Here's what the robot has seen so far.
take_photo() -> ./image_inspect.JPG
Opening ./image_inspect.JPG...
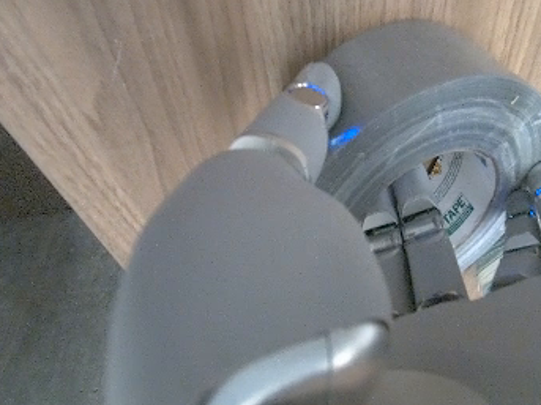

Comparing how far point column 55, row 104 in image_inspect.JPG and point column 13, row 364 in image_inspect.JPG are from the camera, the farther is point column 13, row 364 in image_inspect.JPG.
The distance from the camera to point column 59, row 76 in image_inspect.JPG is 5.8 in.
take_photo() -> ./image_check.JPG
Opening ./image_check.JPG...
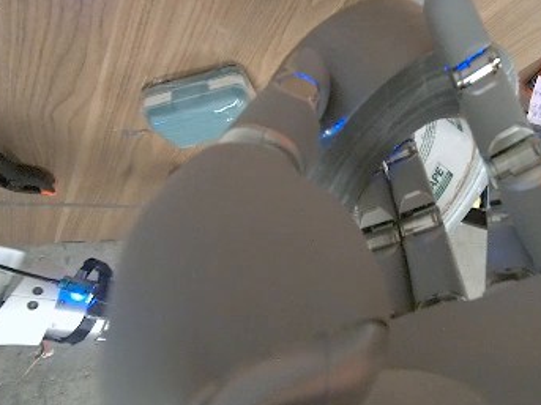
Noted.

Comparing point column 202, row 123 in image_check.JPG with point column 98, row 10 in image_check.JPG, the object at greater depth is point column 202, row 123 in image_check.JPG.
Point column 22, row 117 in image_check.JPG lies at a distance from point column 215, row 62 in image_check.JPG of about 6.5 in.
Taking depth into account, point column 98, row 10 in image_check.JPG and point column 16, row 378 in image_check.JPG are 31.3 in apart.
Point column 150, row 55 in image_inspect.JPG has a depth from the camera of 5.6 in.
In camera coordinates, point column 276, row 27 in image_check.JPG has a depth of 13.1 in.
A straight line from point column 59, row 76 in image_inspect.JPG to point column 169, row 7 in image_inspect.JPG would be 1.8 in long.
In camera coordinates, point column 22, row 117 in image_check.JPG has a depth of 14.2 in.
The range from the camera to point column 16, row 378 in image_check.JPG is 32.9 in.
